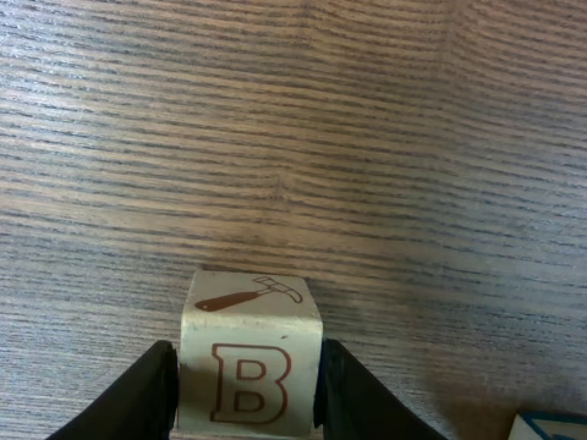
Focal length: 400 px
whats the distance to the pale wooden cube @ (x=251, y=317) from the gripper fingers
about 1.5 cm

